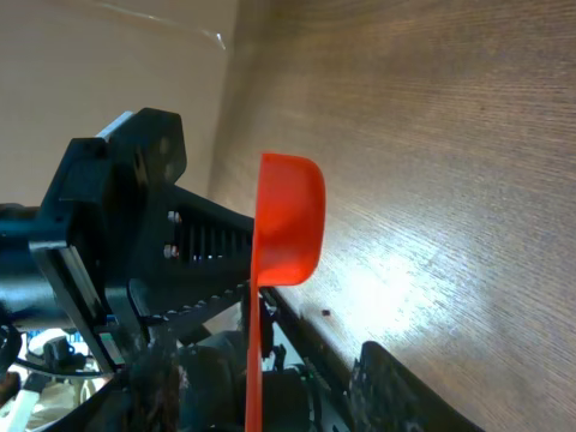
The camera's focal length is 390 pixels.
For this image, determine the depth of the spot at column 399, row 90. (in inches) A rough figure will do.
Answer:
13in, roughly.
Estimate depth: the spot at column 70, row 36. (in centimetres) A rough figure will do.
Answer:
65cm or so.
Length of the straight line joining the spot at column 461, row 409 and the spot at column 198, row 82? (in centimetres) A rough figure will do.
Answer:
70cm
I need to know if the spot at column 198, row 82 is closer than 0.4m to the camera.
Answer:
no
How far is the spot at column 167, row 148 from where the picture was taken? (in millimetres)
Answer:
Looks like 209mm.
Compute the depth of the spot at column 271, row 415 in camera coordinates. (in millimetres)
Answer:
Around 315mm.
